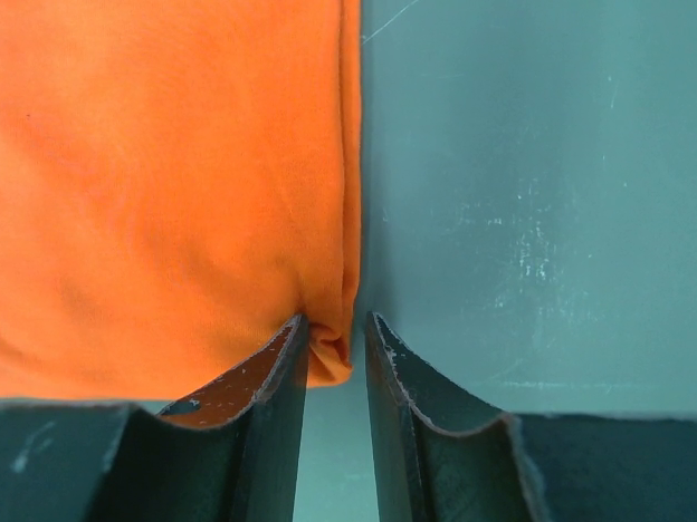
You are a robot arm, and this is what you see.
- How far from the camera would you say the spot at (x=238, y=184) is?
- 13.9 centimeters
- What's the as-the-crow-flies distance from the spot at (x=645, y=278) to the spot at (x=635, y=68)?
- 6.5 centimeters
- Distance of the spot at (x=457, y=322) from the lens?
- 14.9 centimeters
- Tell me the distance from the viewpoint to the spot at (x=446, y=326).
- 15.0 centimeters
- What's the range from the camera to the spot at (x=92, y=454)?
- 3.1 centimeters
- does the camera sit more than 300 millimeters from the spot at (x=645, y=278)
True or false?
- False
